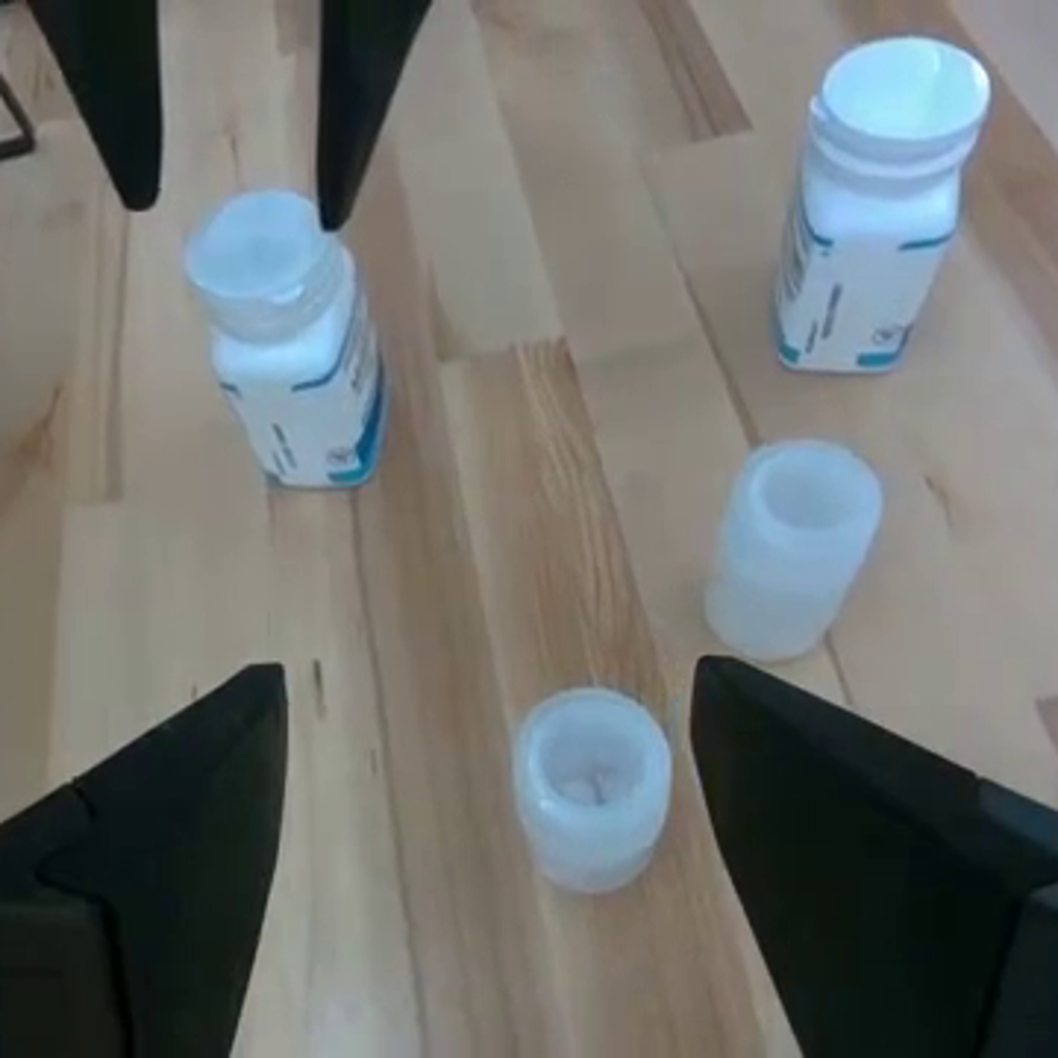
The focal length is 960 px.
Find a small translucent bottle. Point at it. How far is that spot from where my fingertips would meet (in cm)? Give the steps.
Where the fingertips would meet: pixel (488, 706), depth ≈ 11.0 cm
Small translucent bottle: pixel (797, 530), depth ≈ 20.5 cm
Ahead = object depth - fingertip depth = 20.5 - 11.0 = 9.5 cm
Right of the fingertips ≈ 7.6 cm
Down from the fingertips ≈ -2.1 cm
Total distance = √(ahead² + right² + down²) = √(9.5² + 7.6² + (-2.1)²) = 12.3 cm
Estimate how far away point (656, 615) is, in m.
0.26
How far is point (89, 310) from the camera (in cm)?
36.2
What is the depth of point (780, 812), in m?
0.09
